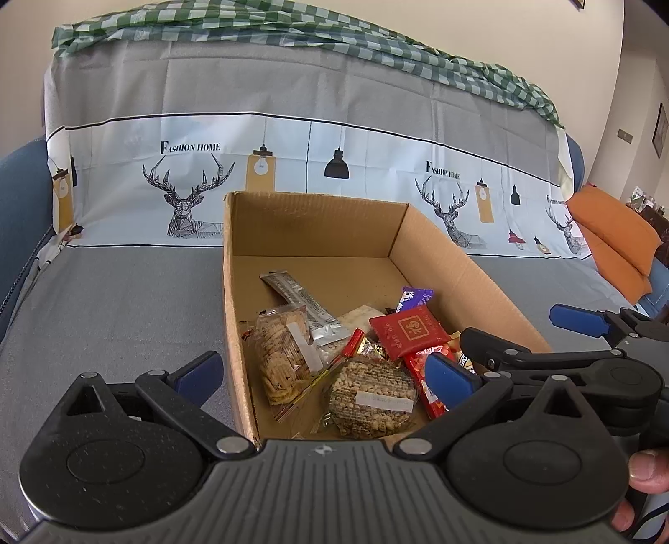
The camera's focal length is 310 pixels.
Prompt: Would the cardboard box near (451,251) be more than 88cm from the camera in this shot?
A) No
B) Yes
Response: A

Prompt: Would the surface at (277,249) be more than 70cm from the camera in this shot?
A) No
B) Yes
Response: A

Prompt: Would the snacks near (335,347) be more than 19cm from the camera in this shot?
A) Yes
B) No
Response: A

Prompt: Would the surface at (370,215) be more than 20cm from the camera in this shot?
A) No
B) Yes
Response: B

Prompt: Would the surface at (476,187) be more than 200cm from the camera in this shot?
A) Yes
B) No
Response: B

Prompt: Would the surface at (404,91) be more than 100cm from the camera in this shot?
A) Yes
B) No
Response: B

